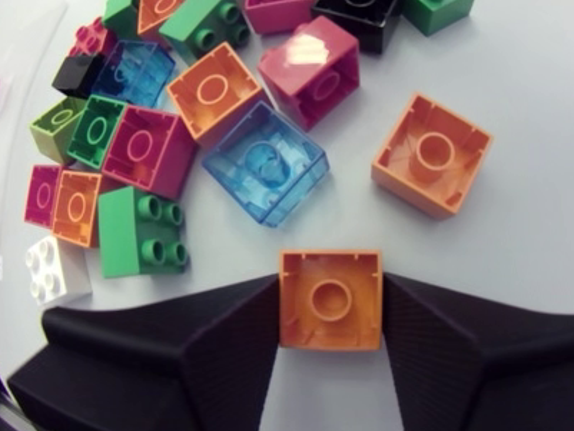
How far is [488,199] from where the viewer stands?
108 millimetres

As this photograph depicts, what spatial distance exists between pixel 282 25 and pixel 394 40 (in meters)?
0.05

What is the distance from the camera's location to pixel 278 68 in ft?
0.33

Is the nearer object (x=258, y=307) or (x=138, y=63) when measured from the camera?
(x=258, y=307)

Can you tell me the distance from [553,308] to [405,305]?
0.265ft

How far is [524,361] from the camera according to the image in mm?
34

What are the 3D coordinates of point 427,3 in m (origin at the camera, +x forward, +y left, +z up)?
(0.106, -0.057, 0.089)

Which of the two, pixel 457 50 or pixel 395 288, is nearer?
pixel 395 288

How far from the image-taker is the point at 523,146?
107mm

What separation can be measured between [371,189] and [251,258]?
54 millimetres

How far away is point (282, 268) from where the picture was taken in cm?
10.2

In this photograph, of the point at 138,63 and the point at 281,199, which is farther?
the point at 138,63

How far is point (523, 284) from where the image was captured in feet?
0.33

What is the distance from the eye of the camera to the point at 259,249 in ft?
0.41

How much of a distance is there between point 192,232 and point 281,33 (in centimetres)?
10.0

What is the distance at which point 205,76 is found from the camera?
12.4cm

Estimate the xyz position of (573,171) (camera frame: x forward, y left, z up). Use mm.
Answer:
(99, -123, 17)
